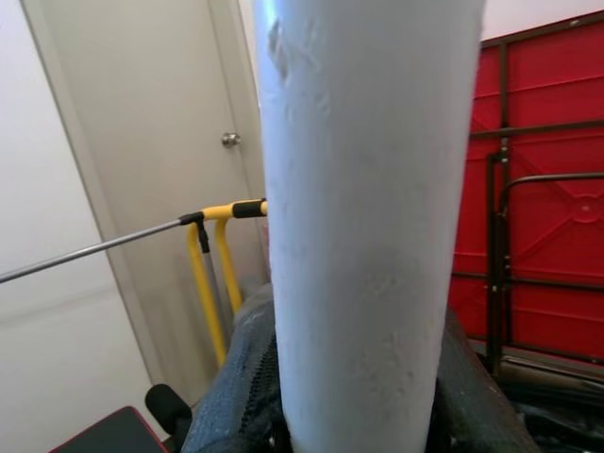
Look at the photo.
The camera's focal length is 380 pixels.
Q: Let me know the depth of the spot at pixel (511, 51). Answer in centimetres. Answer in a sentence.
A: In camera coordinates, the spot at pixel (511, 51) has a depth of 93.6 cm.
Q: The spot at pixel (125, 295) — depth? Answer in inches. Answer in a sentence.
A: The camera is separated from the spot at pixel (125, 295) by 43.0 in.
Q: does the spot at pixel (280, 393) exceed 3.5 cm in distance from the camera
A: yes
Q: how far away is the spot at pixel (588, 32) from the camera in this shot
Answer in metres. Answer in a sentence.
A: The spot at pixel (588, 32) appears at a camera distance of 0.845 m.
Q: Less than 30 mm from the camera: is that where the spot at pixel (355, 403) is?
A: no
